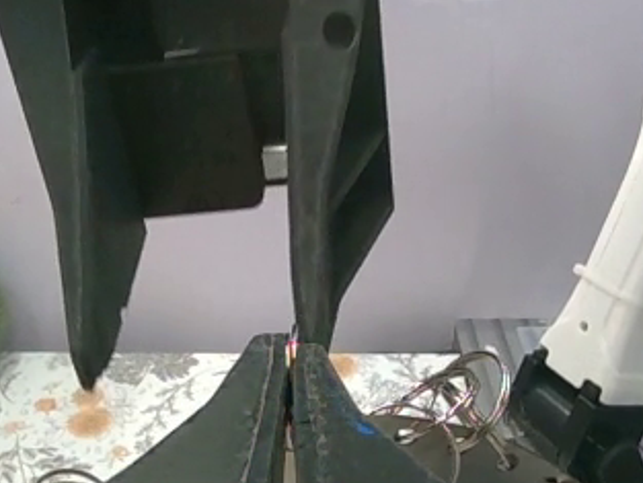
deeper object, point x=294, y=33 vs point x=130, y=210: Point x=130, y=210
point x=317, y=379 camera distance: 117 mm
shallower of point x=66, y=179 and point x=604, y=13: Point x=66, y=179
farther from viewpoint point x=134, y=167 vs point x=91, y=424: Point x=91, y=424
